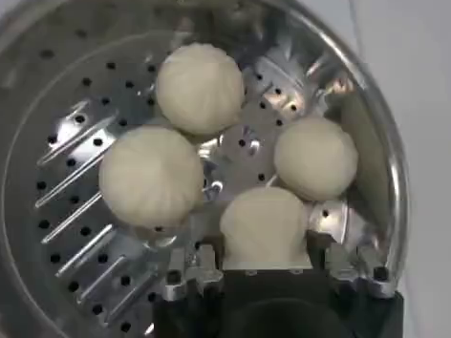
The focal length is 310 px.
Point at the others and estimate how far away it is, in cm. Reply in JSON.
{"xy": [149, 175], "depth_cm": 20.9}
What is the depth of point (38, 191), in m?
0.22
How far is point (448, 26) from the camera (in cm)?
41.8
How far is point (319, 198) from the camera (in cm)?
26.2
